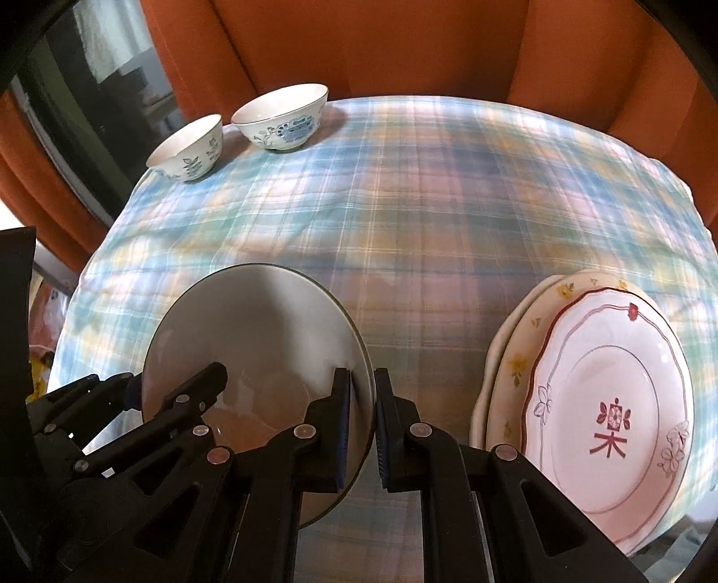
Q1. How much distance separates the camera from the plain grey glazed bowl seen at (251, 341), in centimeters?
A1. The camera is 15.4cm from the plain grey glazed bowl seen at (251, 341).

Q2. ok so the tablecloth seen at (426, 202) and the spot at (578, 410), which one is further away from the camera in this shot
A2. It would be the tablecloth seen at (426, 202).

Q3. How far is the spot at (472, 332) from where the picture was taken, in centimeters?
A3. Roughly 17.7cm.

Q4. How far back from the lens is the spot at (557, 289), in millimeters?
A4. Depth: 139mm.

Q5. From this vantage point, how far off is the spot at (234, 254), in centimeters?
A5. Estimated at 23.6cm.

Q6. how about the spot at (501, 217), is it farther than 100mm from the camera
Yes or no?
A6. Yes

